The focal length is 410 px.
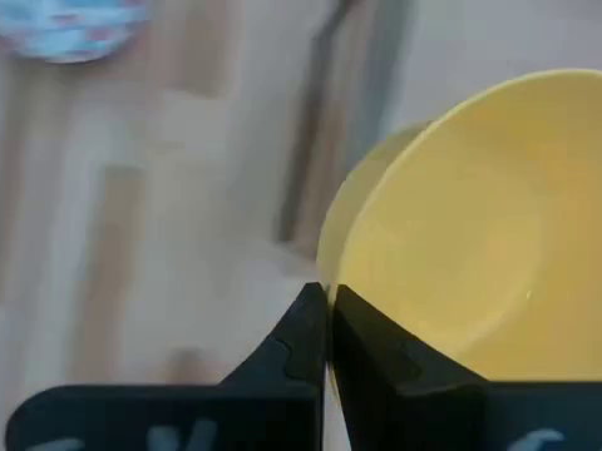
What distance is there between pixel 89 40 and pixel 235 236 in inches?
7.60

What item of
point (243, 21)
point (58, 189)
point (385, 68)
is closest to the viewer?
point (58, 189)

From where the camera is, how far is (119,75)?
34.7 cm

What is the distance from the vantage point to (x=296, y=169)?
15.07 inches

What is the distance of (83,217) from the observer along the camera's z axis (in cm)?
34.5

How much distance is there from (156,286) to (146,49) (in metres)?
0.21

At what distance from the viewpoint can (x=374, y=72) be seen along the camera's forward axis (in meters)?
0.40

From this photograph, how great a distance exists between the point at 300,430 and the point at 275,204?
13.65 inches

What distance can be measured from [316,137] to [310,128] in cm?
1.0

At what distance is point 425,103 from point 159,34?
0.26 metres

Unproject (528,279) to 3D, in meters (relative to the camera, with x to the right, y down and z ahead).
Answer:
(0.084, 0.020, 0.153)

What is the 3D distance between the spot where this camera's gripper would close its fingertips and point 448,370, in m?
0.05

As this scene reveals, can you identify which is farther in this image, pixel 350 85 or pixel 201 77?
pixel 350 85

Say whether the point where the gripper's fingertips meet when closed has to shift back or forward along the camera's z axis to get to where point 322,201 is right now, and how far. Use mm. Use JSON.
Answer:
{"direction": "forward", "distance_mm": 280}

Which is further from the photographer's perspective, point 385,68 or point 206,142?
point 385,68

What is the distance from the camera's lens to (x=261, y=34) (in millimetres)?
371

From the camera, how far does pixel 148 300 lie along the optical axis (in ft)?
1.18

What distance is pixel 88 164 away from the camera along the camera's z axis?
0.34m

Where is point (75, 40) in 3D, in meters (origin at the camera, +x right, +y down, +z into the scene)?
(-0.168, -0.138, 0.295)

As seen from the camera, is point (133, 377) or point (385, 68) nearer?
point (133, 377)

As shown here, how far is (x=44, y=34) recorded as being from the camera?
0.32 meters

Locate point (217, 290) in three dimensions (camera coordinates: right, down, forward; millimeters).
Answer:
(-77, 59, 371)

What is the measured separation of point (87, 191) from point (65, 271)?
0.07 meters

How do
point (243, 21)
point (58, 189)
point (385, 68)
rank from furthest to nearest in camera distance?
point (385, 68)
point (243, 21)
point (58, 189)

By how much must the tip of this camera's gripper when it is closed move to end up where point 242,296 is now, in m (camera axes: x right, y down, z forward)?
(-0.061, 0.047, 0.267)

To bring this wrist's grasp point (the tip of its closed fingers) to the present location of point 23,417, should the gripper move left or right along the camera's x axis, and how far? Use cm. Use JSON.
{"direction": "left", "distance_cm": 3.1}

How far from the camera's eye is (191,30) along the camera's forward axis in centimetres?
35.8
